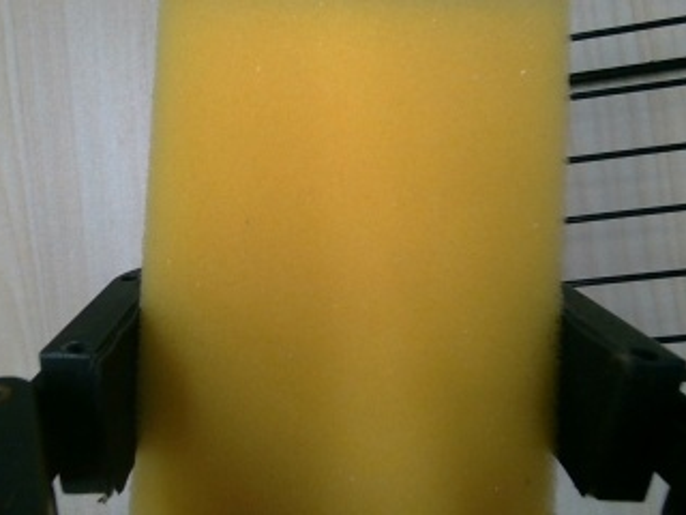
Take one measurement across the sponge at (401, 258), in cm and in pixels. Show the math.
Actual size ~ 6.4 cm
Edge pixels: (144, 250), (557, 264)
Size in the image = sqrt((557 - 144)**2 + (264 - 250)**2) = 413 px
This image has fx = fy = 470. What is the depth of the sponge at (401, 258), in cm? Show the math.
Depth = focal length * actual size / size in the image = 470 * 6.4 / 413 = 7.3 cm
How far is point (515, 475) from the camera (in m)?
0.070
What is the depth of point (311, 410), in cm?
6.8
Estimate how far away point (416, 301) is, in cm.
6.7
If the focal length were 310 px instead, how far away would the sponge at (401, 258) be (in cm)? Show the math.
Depth = focal length * actual size / size in the image = 310 * 6.4 / 413 = 4.8 cm
